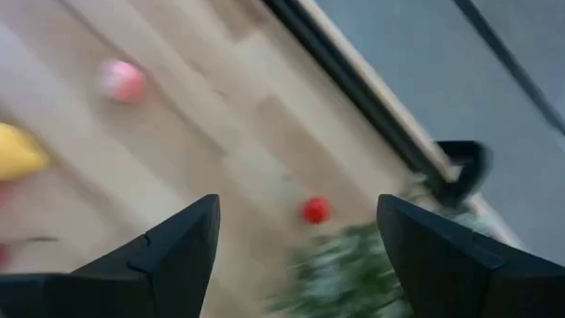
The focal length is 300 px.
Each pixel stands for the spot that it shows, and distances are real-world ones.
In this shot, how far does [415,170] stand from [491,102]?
57.56 inches

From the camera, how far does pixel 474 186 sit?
0.967ft

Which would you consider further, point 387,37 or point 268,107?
point 387,37

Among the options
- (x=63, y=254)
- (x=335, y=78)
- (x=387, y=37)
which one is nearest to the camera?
(x=63, y=254)

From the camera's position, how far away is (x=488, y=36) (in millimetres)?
1464

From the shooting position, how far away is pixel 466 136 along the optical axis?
4.660ft

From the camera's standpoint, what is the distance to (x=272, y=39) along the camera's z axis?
0.291m

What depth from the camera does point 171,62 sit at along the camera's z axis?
0.269 m

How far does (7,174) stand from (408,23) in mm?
1491

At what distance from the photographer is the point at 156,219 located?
0.265 meters

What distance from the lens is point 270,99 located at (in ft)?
0.954

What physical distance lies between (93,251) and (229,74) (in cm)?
19.3

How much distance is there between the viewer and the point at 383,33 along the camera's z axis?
1310mm

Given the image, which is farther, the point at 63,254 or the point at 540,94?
the point at 540,94

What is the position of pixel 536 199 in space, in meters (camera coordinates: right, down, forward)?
(1.281, 0.202, 1.537)

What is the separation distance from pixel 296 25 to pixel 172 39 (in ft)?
0.383

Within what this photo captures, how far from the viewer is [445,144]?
0.341 meters

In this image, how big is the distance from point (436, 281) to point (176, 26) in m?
0.279

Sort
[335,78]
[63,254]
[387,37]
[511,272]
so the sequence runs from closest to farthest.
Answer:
[511,272] → [63,254] → [335,78] → [387,37]

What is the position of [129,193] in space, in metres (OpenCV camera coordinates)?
(-0.132, 0.030, 0.260)

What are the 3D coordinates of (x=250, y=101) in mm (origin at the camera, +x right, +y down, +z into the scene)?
(-30, -54, 286)

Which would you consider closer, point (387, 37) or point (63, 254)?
point (63, 254)

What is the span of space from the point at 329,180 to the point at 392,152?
7.7cm
